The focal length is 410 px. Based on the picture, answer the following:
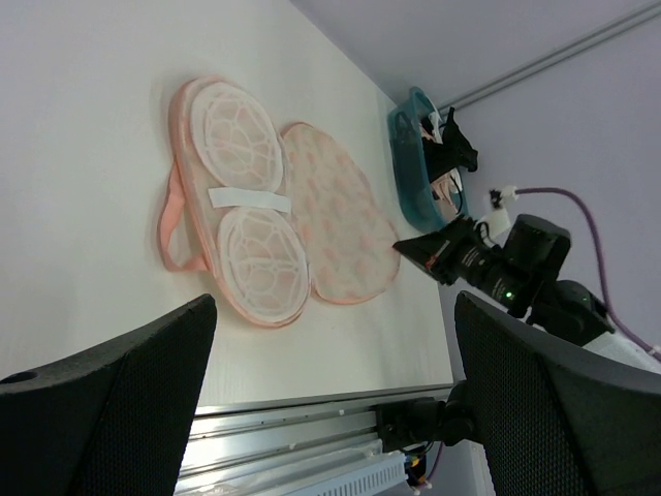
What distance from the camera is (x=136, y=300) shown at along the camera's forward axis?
37.5 cm

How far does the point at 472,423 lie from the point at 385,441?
5.23 inches

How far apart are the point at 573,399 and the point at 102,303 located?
0.372 m

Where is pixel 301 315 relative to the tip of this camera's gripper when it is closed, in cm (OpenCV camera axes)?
(-4.6, 7.0, 40.1)

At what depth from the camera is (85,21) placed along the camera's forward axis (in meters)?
0.404

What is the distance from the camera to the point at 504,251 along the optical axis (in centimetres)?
50.6

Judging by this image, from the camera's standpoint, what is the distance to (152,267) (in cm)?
39.6

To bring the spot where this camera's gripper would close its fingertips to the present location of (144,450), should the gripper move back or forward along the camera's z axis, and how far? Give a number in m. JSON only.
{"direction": "back", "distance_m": 0.055}

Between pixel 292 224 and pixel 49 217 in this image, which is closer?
pixel 49 217

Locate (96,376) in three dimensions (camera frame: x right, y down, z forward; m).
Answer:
(-0.046, 0.024, 0.077)

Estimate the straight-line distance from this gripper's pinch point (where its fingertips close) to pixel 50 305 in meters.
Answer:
0.283

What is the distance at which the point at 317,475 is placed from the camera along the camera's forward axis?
0.498 metres

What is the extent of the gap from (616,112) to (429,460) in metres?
0.815

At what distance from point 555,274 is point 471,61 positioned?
2.192ft

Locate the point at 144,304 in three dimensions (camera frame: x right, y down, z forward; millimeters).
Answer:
(-181, 51, 380)

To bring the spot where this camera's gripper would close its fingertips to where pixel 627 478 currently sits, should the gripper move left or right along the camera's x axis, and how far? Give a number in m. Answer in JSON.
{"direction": "right", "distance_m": 0.048}

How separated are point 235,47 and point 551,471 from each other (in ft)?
2.083

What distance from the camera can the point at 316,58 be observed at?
77.0 cm

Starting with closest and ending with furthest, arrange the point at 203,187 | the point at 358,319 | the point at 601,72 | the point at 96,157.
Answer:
the point at 96,157 → the point at 203,187 → the point at 358,319 → the point at 601,72

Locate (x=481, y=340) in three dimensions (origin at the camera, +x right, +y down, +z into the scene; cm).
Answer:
(4.3, 2.7, 11.9)

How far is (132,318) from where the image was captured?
1.207 feet

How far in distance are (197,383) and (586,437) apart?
10.7 cm

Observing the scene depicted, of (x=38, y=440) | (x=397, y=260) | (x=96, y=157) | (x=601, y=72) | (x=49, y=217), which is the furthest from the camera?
(x=601, y=72)

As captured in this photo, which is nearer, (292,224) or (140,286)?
(140,286)

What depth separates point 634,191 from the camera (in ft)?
2.676

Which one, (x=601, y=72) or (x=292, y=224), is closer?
(x=292, y=224)

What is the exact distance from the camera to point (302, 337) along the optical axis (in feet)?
1.780
